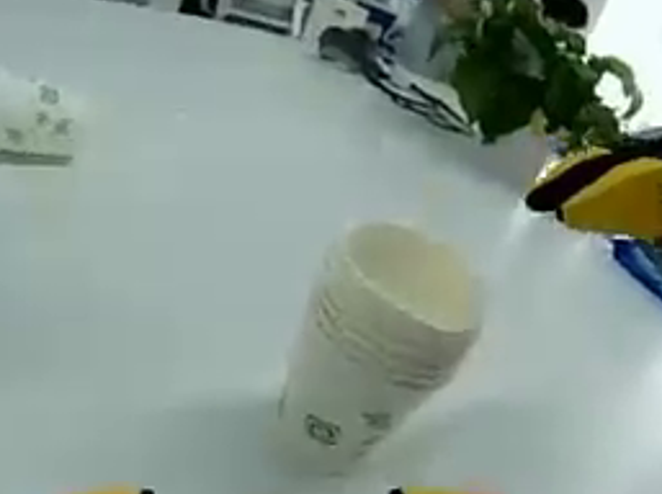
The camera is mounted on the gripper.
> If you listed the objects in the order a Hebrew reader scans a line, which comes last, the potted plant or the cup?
the cup
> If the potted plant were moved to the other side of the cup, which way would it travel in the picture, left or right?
left
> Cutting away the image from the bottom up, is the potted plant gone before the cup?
no
